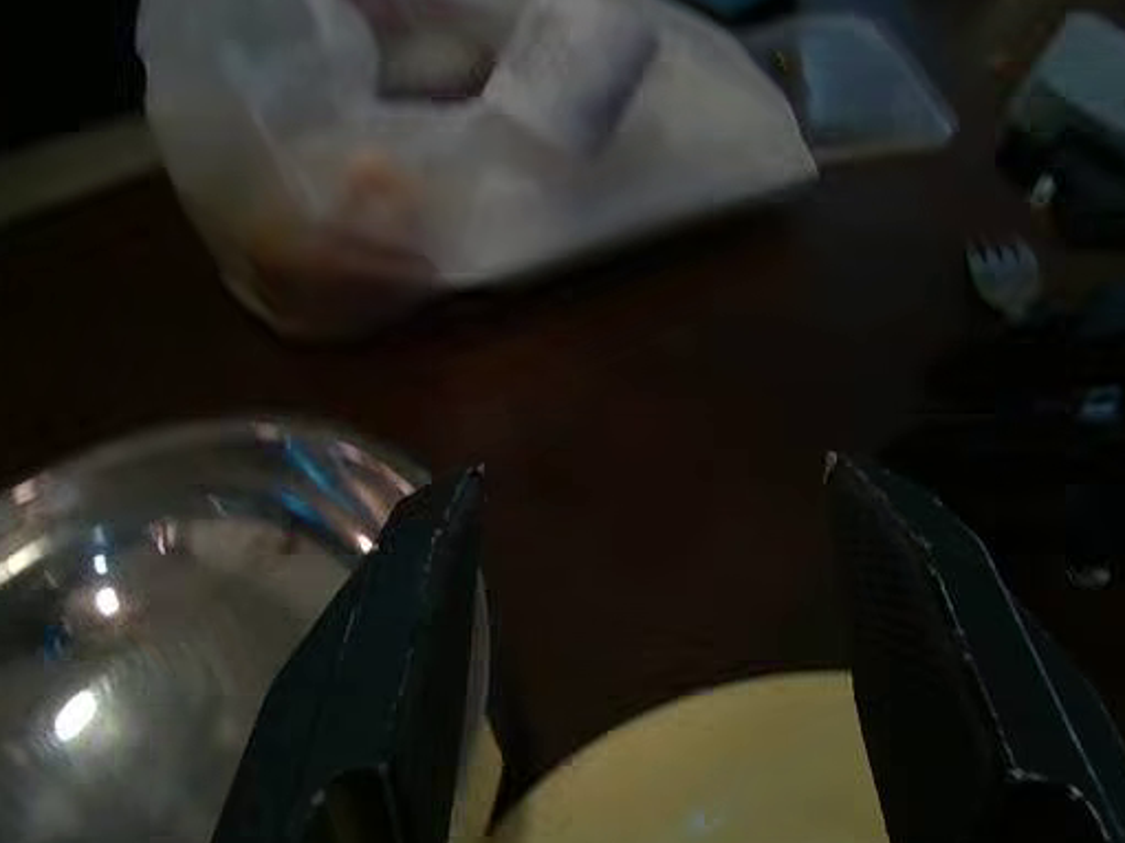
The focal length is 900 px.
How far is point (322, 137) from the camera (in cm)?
35.8
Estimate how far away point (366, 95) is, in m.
0.386
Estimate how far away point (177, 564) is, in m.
0.248
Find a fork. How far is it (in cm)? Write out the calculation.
Pixel: (1005, 276)
Endpoints: (973, 286), (1041, 278)
Size in pixels = sqrt((1041 - 973)^2 + (286 - 278)^2) = 68 px
Physical size: about 2.5 cm
Depth = focal length * physical size / size in pixels = 900 * 2.5 / 68 = 33.1 cm
